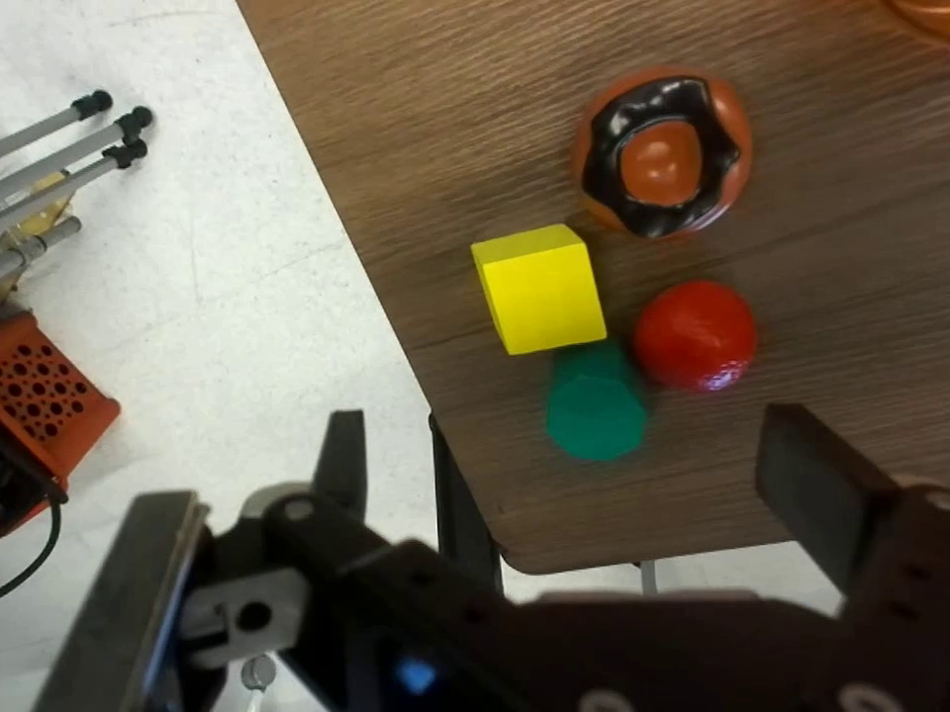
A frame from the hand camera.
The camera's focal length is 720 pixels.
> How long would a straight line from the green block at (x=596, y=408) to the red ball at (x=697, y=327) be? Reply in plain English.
I'd say 5 cm.
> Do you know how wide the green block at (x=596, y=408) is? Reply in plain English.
That'd be about 4 cm.
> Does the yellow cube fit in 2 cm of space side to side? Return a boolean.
false
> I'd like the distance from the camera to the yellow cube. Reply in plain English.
Somewhere near 27 cm.
